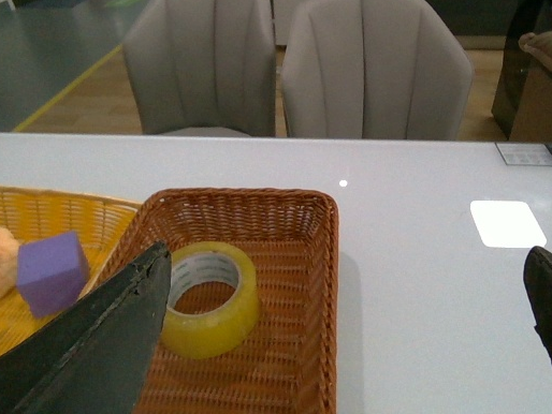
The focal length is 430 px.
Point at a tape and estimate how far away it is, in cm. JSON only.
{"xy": [197, 336], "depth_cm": 39.8}
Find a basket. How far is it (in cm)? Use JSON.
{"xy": [282, 370], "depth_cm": 41.3}
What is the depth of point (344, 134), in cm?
110.2
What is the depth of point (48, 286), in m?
0.45
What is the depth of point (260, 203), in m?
0.55
